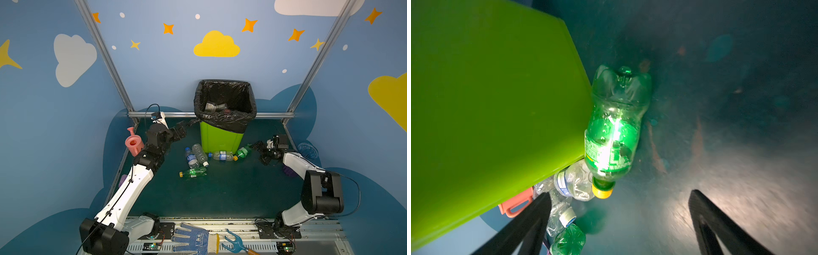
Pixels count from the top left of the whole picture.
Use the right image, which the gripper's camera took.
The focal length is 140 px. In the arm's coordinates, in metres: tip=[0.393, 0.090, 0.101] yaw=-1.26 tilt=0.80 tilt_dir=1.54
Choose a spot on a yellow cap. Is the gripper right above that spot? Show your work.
Yellow cap: at (602, 194)
Where the gripper would land: (669, 152)
Gap right in the picture ~ -0.066 m
Gap up in the picture ~ -0.063 m
Picture right, in the arm's axes = (cos(yaw), sin(yaw)) = (cos(-1.26), sin(-1.26)) = (0.306, -0.952)
Picture up, in the arm's axes = (-sin(yaw), cos(yaw)) = (0.952, 0.306)
Move = gap right * picture right + gap up * picture up = -0.066 * (0.306, -0.952) + (-0.063) * (0.952, 0.306) = (-0.080, 0.044) m
New position = tip + move = (0.393, 0.090) + (-0.080, 0.044) = (0.313, 0.134) m
Length of the move = sqrt((-0.080)**2 + 0.044**2) = 0.091 m
Lined up (within 0.02 m)? 0.091 >= 0.02, so no
